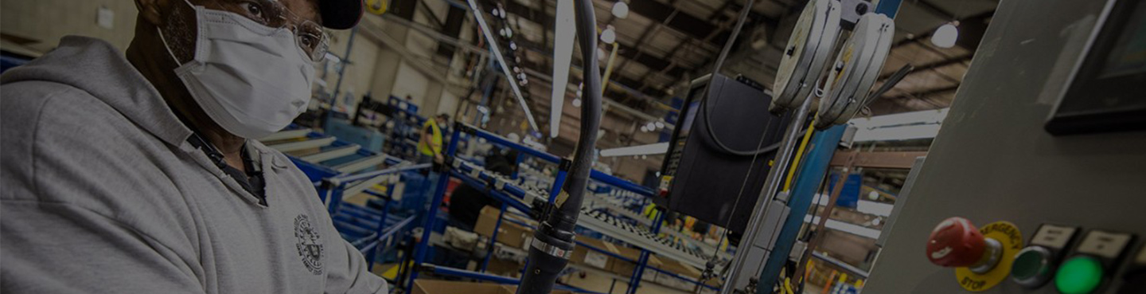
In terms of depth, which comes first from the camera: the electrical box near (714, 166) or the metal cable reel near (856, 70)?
the metal cable reel
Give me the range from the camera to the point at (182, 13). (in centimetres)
63 centimetres
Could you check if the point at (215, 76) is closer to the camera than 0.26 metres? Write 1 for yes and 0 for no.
0
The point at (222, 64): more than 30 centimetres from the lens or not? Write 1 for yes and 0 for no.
1
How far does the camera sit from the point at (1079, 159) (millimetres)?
461 millimetres
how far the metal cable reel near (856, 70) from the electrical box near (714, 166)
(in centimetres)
69 centimetres
